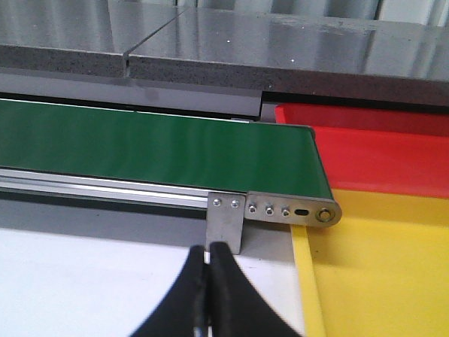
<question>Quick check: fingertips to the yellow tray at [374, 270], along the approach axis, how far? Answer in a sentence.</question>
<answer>In the pointing direction, the distance still to close between the jaws and the yellow tray is 19.2 centimeters.</answer>
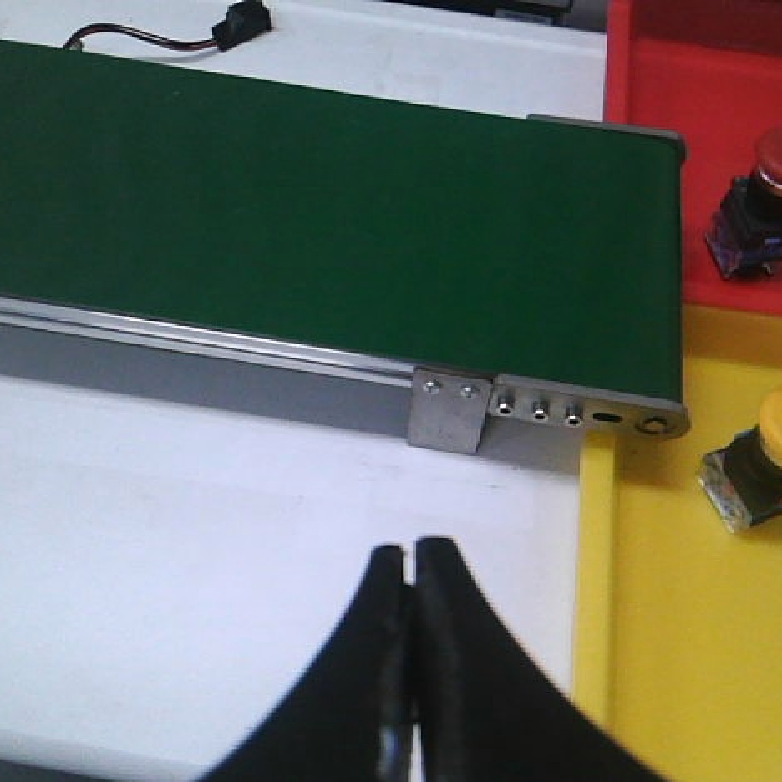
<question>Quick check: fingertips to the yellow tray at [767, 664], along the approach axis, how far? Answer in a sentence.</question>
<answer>In the pointing direction, the distance still to close between the jaws and the yellow tray is 18.9 centimeters.</answer>
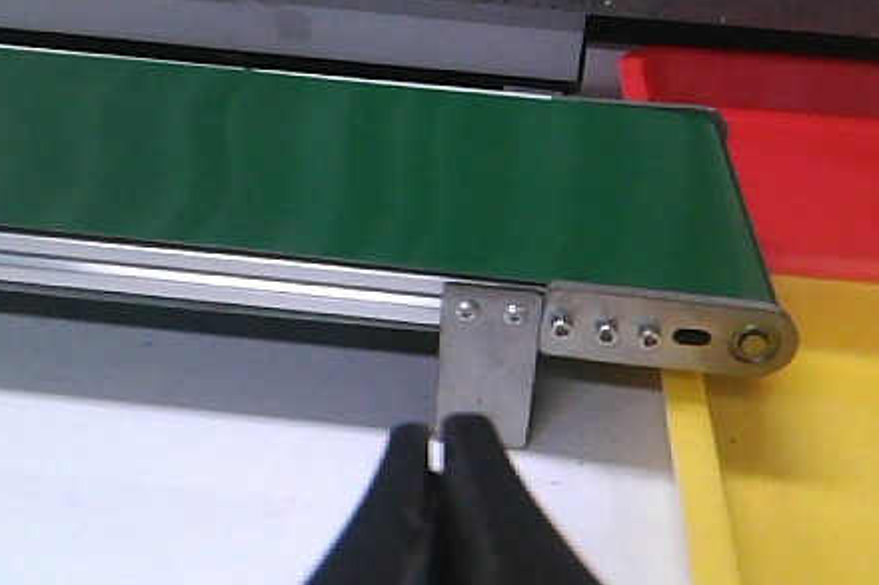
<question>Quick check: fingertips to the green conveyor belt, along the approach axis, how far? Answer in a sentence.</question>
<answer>In the pointing direction, the distance still to close between the jaws and the green conveyor belt is 27.4 centimeters.</answer>
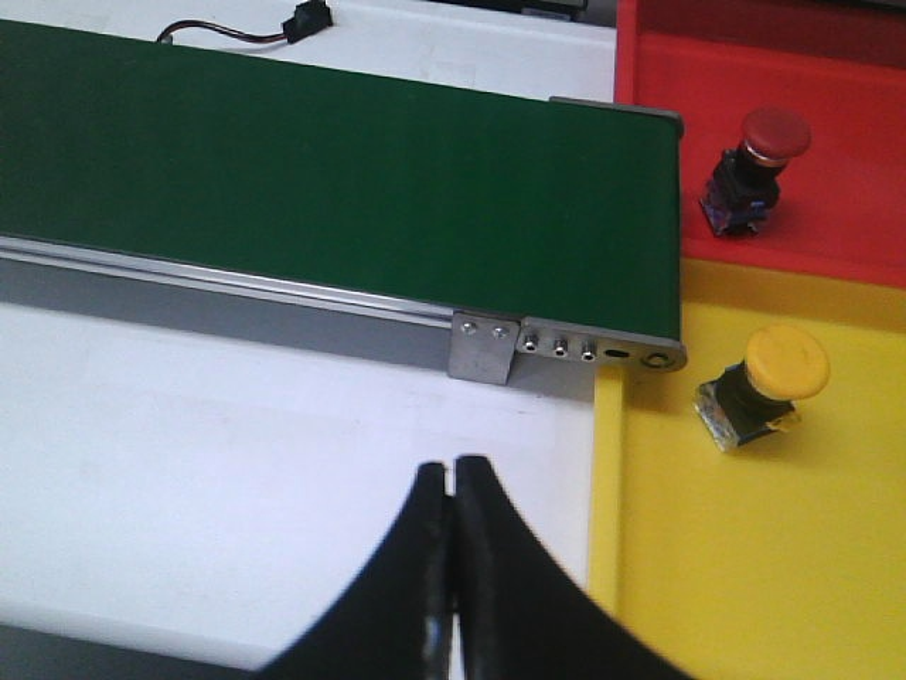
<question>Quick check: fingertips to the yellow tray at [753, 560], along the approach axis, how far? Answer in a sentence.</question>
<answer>In the pointing direction, the distance still to close between the jaws and the yellow tray is 18.9 centimeters.</answer>
